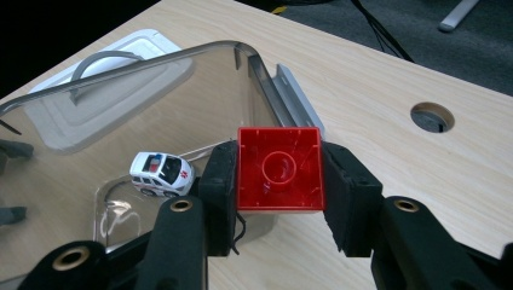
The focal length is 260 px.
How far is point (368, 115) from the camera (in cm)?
33.8
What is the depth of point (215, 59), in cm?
24.4
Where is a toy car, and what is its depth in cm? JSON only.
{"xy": [161, 172], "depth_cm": 27.2}
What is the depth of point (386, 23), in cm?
144.9
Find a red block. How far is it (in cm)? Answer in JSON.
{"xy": [280, 185], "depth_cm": 9.3}
